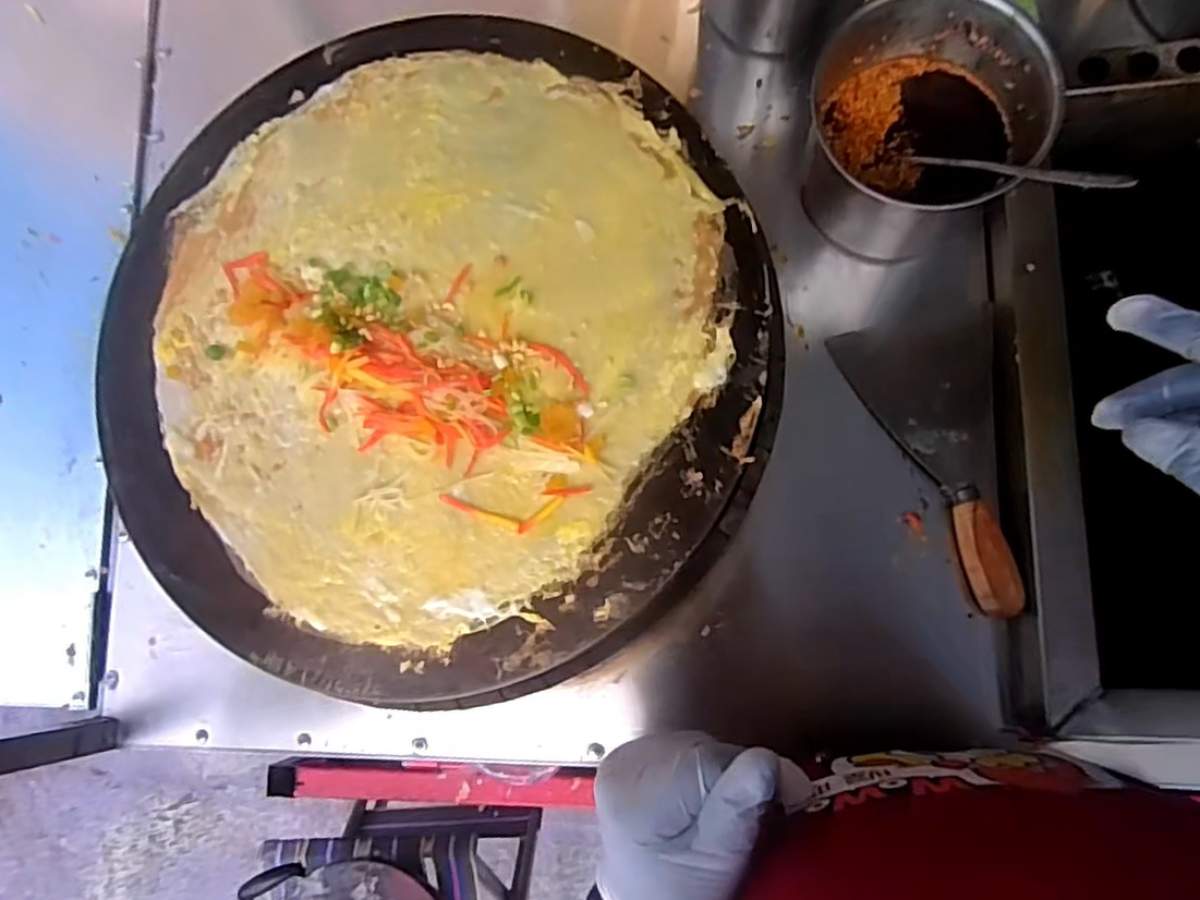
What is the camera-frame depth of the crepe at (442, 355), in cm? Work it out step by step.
Edges: (442, 51), (445, 655)
True size across the line of sight ~ 37.2 cm
Apparent size = sqrt((445 - 442)**2 + (655 - 51)**2) = 604 px
Focal length ~ 690 px
Distance from the camera = focal length * true size / apparent size = 690 * 37.2 / 604 = 42.5 cm
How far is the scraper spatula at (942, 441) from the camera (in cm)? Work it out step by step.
Edges: (952, 319), (1000, 620)
True size across the line of sight ~ 21.0 cm
Apparent size = sqrt((1000 - 952)**2 + (620 - 319)**2) = 305 px
Distance from the camera = focal length * true size / apparent size = 690 * 21.0 / 305 = 47.5 cm
